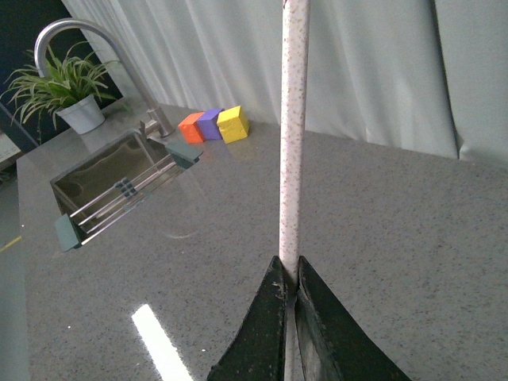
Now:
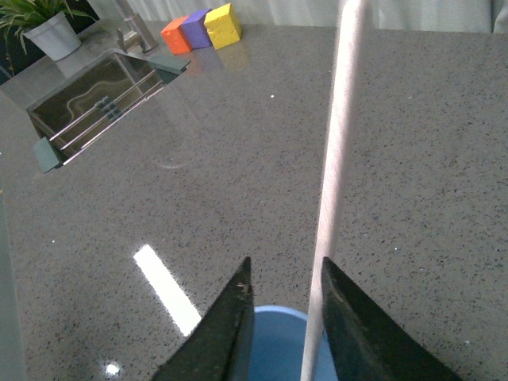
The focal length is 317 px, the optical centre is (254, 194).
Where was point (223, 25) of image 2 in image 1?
[233, 125]
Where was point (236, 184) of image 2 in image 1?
[239, 285]
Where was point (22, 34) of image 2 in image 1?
[55, 112]
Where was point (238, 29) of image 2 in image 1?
[246, 127]
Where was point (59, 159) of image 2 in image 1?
[79, 238]
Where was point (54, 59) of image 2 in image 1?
[79, 133]
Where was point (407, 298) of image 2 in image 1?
out of view
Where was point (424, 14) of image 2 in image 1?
[403, 136]
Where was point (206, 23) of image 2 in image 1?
[219, 123]
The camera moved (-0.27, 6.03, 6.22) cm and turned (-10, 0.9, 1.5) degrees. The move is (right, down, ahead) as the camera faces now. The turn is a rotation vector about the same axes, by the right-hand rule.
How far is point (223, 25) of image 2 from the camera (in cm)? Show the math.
In image 1: (233, 125)
Lens distortion: small
Without the rotation = (233, 125) rotated by (10, -0.9, -1.5) degrees = (224, 65)
Shift in y = 65 - 25 = 40 px
Pixels from centre = 65 - 194 = -129 px
Depth = (focal length · move down - pixels from centre · move ahead) / shift = (317 · 6.03 - (-129) · 6.22) / 40 = (1911.51 - (-802.38)) / 40 = 2713.89 / 40 = 67.8 cm
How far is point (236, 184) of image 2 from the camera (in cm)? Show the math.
In image 1: (239, 285)
Lens distortion: small
Without the rotation = (239, 285) rotated by (10, -0.9, -1.5) degrees = (236, 228)
Shift in y = 228 - 184 = 44 px
Pixels from centre = 228 - 194 = 34 px
Depth = (focal length · move down - pixels from centre · move ahead) / shift = (317 · 6.03 - 34 · 6.22) / 44 = (1911.51 - 211.48) / 44 = 1700.03 / 44 = 38.6 cm
